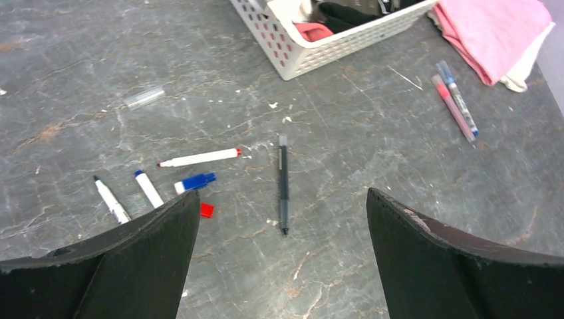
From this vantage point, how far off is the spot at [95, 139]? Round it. Roughly 11 inches.
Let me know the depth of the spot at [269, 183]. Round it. Roughly 13 inches.
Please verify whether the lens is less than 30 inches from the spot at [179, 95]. Yes.
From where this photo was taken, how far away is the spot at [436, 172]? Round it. Roughly 16 inches.
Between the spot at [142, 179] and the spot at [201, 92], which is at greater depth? The spot at [201, 92].
